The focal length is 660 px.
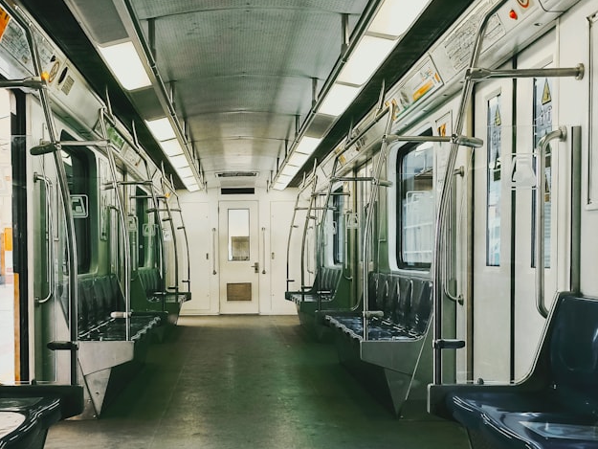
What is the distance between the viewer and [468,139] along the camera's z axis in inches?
122

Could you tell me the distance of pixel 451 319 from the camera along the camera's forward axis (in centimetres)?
440

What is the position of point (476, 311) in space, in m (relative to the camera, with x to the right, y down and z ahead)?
(1.13, 0.56, 4.31)

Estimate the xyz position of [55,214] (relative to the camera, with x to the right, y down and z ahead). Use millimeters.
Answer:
(-1521, -60, 4044)

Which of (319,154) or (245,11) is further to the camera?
(319,154)

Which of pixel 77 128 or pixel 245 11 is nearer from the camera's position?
pixel 245 11

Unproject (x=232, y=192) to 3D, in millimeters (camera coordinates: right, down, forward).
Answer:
(-1290, -606, 12638)

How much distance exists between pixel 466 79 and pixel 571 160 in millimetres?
620

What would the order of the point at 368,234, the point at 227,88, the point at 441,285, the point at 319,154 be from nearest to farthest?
1. the point at 441,285
2. the point at 368,234
3. the point at 227,88
4. the point at 319,154

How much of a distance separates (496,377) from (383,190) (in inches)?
133

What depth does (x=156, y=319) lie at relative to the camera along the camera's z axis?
7.33 meters

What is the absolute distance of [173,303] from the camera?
9305 mm

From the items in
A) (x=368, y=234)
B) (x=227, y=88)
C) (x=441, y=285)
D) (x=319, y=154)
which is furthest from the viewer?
(x=319, y=154)

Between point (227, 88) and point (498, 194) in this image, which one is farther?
point (227, 88)

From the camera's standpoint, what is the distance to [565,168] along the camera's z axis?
10.3 ft

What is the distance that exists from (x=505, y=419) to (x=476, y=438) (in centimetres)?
52

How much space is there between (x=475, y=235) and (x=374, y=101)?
8.21 feet

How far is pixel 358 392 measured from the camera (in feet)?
17.6

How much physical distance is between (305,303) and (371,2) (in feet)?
19.7

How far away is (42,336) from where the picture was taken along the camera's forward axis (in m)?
4.16

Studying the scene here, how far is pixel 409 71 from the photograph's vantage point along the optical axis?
491cm

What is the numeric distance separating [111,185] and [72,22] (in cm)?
205

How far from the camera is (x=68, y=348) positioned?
3465mm
